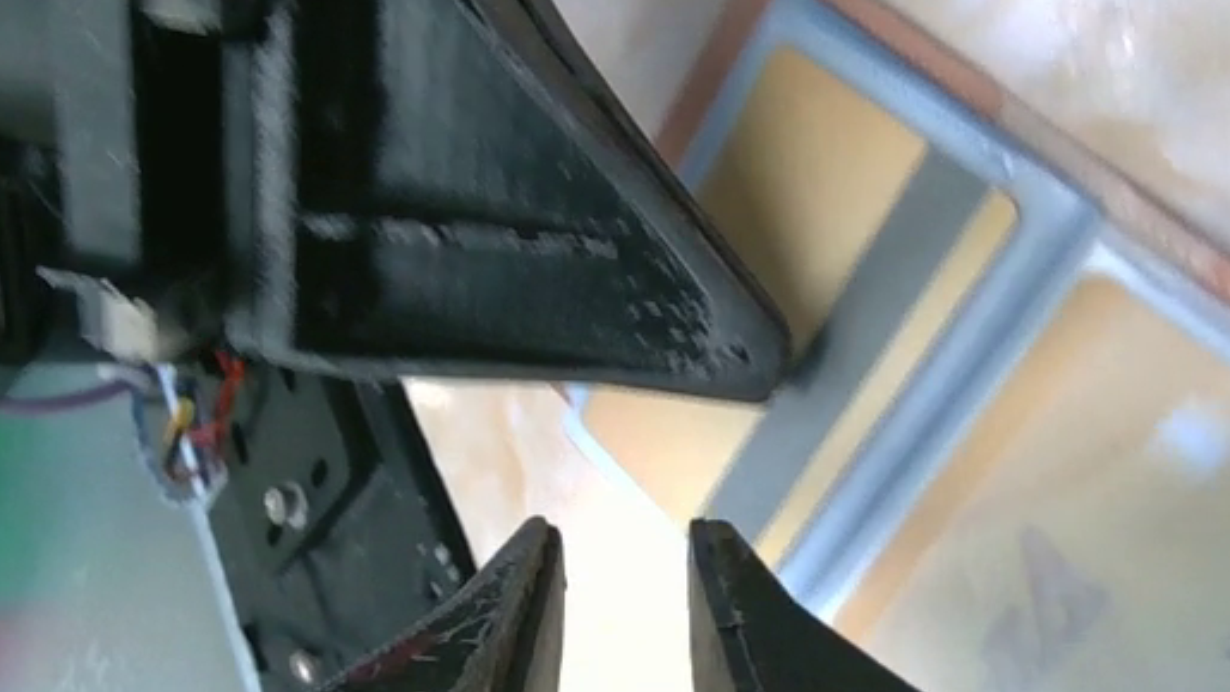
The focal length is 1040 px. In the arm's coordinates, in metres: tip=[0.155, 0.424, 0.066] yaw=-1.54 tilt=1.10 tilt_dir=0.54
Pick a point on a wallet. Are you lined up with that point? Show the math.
Wallet: at (1101, 492)
Spot straight below the gripper: (836, 515)
Offset right in the picture ≈ 0.047 m
Offset up in the picture ≈ 0.008 m
Picture right, in the arm's axes = (cos(yaw), sin(yaw)) = (cos(-1.54), sin(-1.54)) = (0.031, -1.000)
Picture up, in the arm's axes = (-sin(yaw), cos(yaw)) = (1.000, 0.031)
Move = offset right × picture right + offset up × picture up = 0.047 × (0.031, -1.000) + 0.008 × (1.000, 0.031) = (0.009, -0.047) m
Target = tip + move = (0.155, 0.424) + (0.009, -0.047) = (0.164, 0.377) m
Distance to move = √(0.009² + (-0.047)²) = 0.048 m
Lined up (within 0.02 m)? 0.048 ≥ 0.02, so no
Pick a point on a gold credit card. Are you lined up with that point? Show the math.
Gold credit card: at (1145, 544)
Spot straight below the gripper: (836, 515)
Offset right in the picture ≈ 0.054 m
Offset up in the picture ≈ -0.001 m
Picture right, in the arm's axes = (cos(yaw), sin(yaw)) = (cos(-1.54), sin(-1.54)) = (0.031, -1.000)
Picture up, in the arm's axes = (-sin(yaw), cos(yaw)) = (1.000, 0.031)
Move = offset right × picture right + offset up × picture up = 0.054 × (0.031, -1.000) + (-0.001) × (1.000, 0.031) = (0.001, -0.054) m
Target = tip + move = (0.155, 0.424) + (0.001, -0.054) = (0.156, 0.370) m
Distance to move = √(0.001² + (-0.054)²) = 0.054 m
Lined up (within 0.02 m)? 0.054 ≥ 0.02, so no
